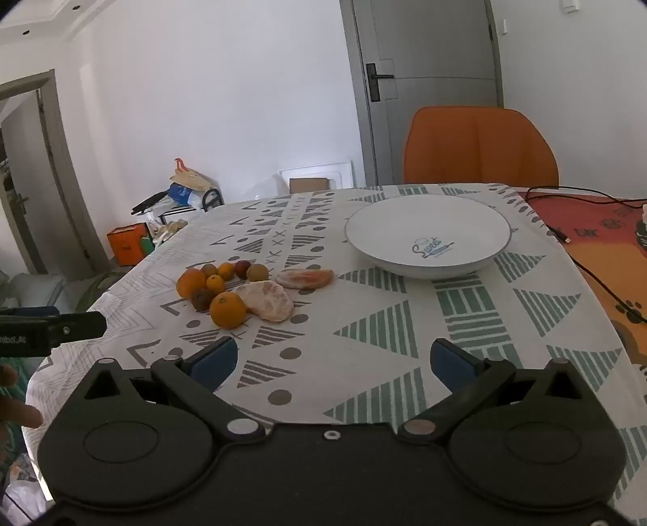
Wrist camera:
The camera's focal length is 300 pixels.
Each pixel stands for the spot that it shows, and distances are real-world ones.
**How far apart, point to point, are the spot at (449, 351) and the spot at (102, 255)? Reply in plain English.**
In the real scene, the spot at (449, 351) and the spot at (102, 255) are separated by 3.074m, point to point.

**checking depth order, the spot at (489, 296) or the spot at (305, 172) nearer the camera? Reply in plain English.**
Of the spot at (489, 296) and the spot at (305, 172), the lower depth value goes to the spot at (489, 296).

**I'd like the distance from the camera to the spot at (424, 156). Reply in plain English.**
Looking through the camera, the spot at (424, 156) is about 0.752m away.

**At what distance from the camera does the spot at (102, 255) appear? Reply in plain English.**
Looking through the camera, the spot at (102, 255) is about 2.240m away.

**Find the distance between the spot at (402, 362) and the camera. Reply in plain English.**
Seen from the camera, the spot at (402, 362) lies at a depth of 0.232m.

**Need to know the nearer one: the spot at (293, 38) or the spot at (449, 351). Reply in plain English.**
From the camera's viewpoint, the closer of the spot at (293, 38) and the spot at (449, 351) is the spot at (449, 351).

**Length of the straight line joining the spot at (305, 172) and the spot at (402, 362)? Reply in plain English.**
The spot at (305, 172) and the spot at (402, 362) are 1.734m apart.

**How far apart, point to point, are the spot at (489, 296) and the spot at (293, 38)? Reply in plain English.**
The 3D distance between the spot at (489, 296) and the spot at (293, 38) comes to 1.802m.

